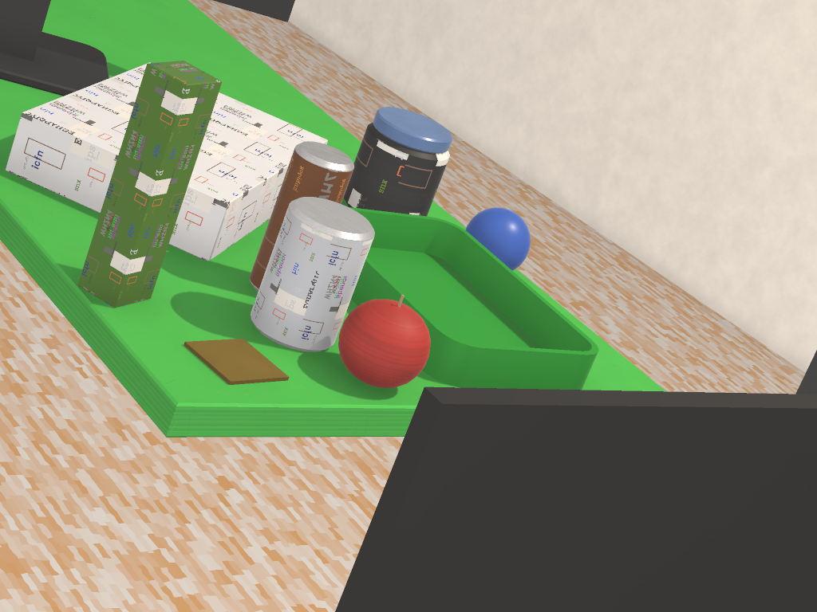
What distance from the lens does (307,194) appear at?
1575mm

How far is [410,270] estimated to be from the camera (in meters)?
1.790

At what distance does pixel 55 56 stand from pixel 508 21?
3394mm

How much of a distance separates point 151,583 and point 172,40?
0.874 m

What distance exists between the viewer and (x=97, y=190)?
1.650 metres

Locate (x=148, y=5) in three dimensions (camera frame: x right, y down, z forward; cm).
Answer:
(-32.3, -37.4, 232.9)

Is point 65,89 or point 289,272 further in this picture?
point 65,89

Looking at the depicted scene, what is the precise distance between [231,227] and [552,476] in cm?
54.3

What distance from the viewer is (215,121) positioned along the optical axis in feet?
5.945

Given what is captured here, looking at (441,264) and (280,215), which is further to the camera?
(441,264)

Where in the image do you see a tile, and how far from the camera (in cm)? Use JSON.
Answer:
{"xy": [236, 361], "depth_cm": 146.8}

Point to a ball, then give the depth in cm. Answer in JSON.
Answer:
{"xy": [502, 235], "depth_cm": 182.8}

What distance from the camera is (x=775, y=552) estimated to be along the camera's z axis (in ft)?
4.654

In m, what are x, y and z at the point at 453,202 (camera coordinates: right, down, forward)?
(0.116, -0.269, 4.839)

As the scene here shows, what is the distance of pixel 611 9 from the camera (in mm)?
5003

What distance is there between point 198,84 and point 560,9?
12.463ft

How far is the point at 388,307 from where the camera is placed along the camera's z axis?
1502 millimetres

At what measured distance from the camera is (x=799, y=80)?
180.61 inches

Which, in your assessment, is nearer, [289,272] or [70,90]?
[289,272]
